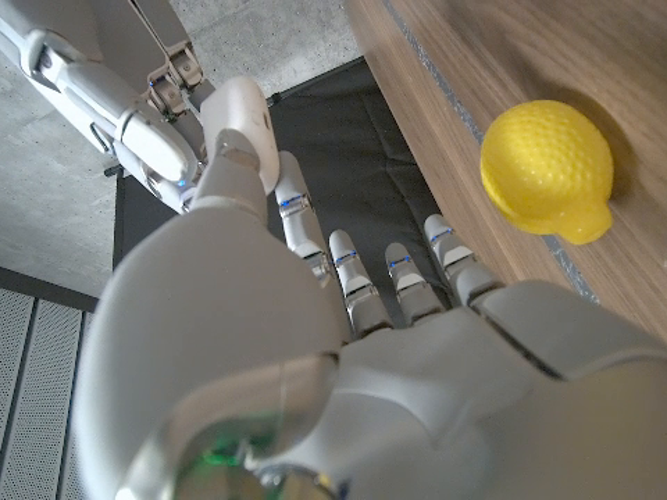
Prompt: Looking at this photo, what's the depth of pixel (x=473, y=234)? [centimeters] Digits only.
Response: 43.0

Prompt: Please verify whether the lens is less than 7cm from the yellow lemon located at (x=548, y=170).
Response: Nope

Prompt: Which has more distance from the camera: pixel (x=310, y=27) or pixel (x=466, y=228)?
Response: pixel (x=310, y=27)

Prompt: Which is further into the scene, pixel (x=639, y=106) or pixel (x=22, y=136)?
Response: pixel (x=22, y=136)

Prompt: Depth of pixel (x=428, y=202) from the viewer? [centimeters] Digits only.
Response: 59.2

